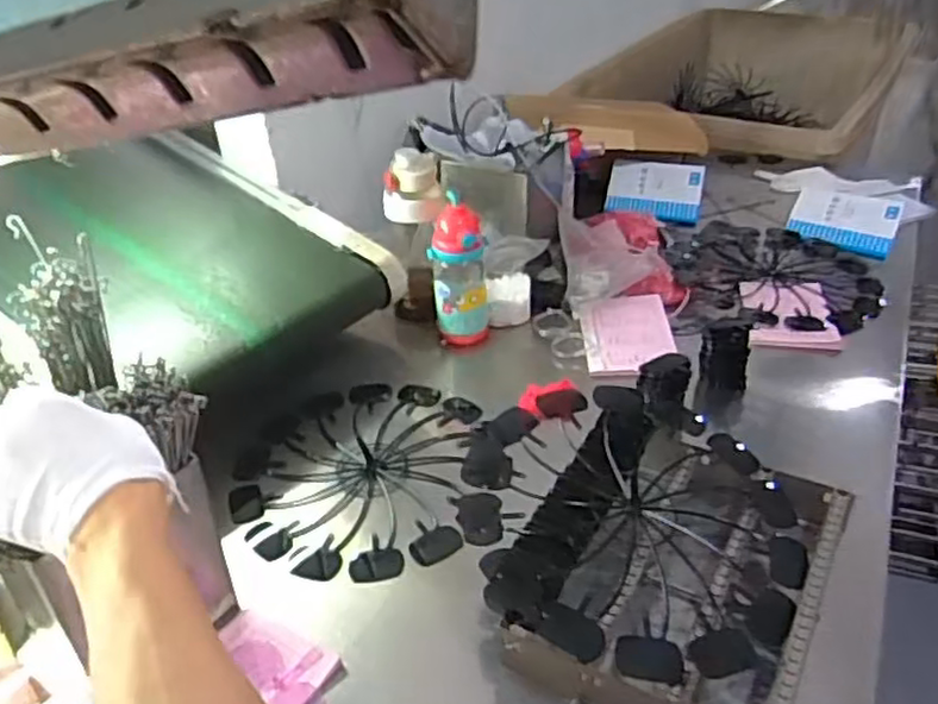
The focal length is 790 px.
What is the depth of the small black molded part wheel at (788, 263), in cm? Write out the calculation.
Edge pixels: (675, 278), (881, 282)
True span ~ 33.7 cm
Span in pixels = sqrt((881 - 675)**2 + (282 - 278)**2) = 206 px
Distance from the camera = focal length * true span / span in pixels = 790 * 33.7 / 206 = 129.2 cm
